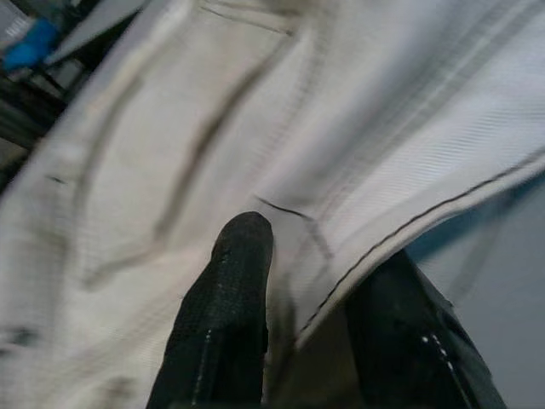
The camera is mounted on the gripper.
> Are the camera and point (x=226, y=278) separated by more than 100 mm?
No.
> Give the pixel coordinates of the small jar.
Small jar not found.
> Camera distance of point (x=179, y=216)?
133 mm.
